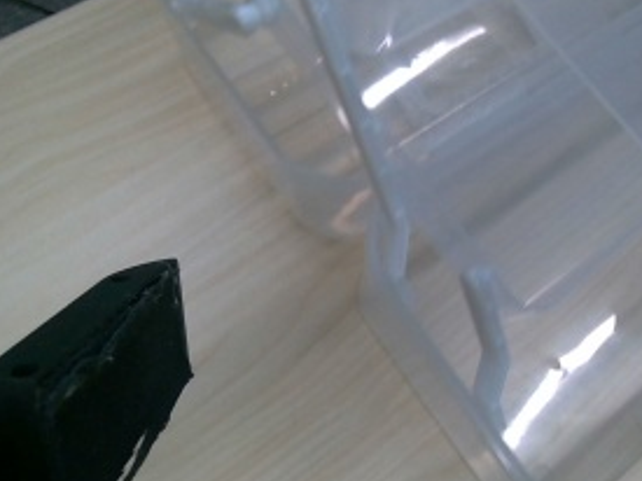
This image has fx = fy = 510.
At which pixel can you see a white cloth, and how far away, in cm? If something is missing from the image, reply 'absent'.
absent
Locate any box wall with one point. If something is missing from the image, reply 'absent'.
(533, 127)
